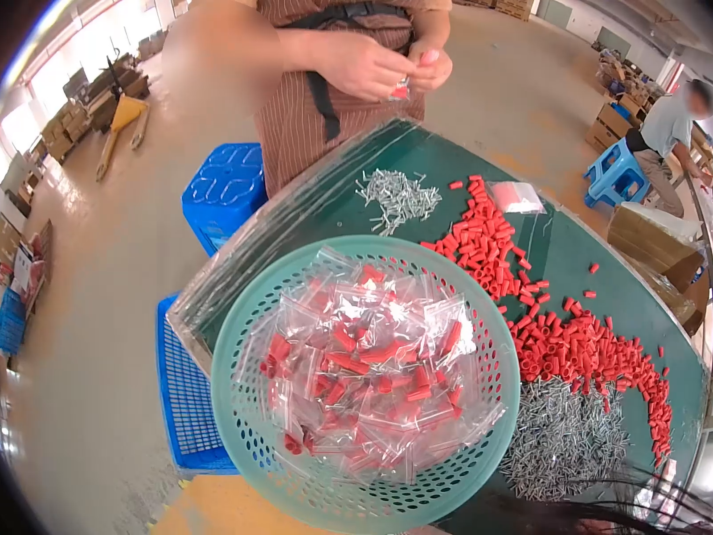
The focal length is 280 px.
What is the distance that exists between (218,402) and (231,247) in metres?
0.240

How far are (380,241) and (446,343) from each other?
0.386ft

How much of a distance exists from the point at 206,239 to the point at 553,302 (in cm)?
91.9

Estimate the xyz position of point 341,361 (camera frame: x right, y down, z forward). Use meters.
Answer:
(-0.014, 0.083, 0.234)

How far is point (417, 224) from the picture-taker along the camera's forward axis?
1.281ft

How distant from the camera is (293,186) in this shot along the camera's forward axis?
431 mm

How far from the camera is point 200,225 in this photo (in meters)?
0.735

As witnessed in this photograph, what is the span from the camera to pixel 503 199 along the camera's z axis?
40.2 cm

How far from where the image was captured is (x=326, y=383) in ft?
0.782

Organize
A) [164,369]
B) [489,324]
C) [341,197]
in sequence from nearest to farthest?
[489,324], [341,197], [164,369]

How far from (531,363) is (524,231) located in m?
0.227

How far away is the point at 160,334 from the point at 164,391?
186 mm

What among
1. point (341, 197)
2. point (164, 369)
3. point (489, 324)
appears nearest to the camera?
point (489, 324)

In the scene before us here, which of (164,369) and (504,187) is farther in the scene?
(164,369)

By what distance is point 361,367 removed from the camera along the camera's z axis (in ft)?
0.760

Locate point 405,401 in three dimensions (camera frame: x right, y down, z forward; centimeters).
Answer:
(4.2, 12.1, 22.2)

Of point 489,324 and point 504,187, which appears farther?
point 504,187

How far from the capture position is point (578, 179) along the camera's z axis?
88.78 inches

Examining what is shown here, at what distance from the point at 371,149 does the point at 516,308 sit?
36.2cm

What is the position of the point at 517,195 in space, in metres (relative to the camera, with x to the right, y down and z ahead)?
(0.274, -0.128, 0.401)

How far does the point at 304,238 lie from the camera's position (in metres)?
0.381

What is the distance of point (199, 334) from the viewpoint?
31.8 centimetres

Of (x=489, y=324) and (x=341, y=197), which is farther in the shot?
(x=341, y=197)
